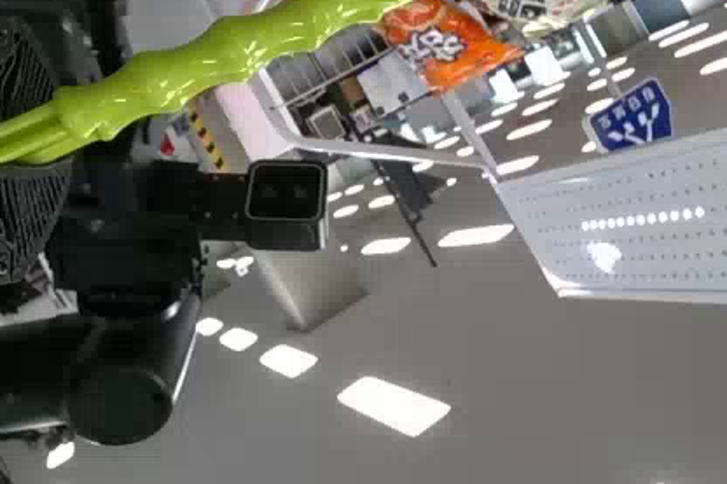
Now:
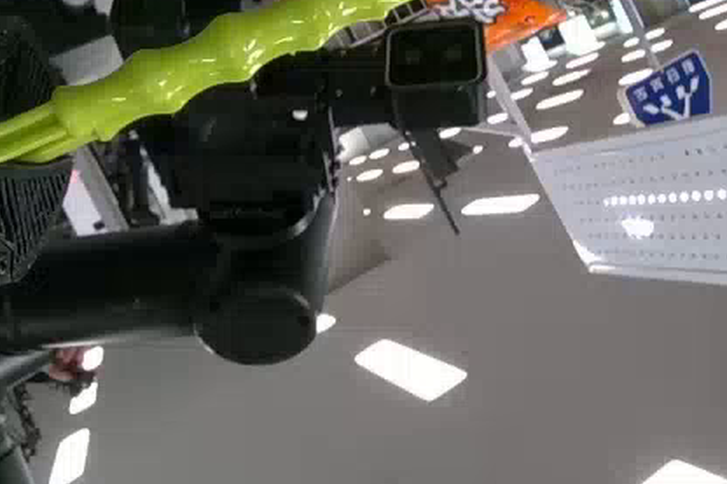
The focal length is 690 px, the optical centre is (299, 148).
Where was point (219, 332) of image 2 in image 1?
moved
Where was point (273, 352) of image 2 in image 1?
moved
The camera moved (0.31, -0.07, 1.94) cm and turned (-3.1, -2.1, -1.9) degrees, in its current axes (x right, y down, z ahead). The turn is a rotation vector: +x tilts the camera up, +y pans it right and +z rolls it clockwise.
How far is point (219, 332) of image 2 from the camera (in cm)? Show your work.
Match in image 1: it moved, so can't triangulate
Depth by eye ≈ 38.8 cm
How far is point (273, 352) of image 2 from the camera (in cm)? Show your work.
Match in image 1: it moved, so can't triangulate
Depth by eye ≈ 39.3 cm
